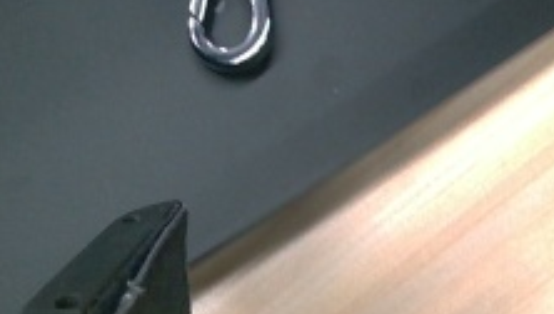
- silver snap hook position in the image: 225,6
